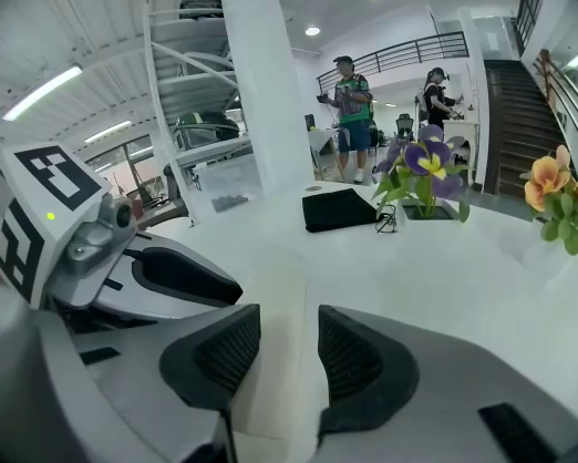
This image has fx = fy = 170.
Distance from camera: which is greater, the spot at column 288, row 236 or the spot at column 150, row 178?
The spot at column 150, row 178, I'd say.

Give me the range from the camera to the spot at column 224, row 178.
I'd say 1007 mm.

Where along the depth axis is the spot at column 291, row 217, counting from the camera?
It's roughly 378 mm from the lens.

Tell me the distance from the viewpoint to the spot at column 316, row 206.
Close to 388 mm.

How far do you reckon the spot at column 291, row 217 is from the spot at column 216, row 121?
roughly 875 mm

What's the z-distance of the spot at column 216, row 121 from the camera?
829 mm, roughly.

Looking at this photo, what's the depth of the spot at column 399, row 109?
Looks like 4062 mm.

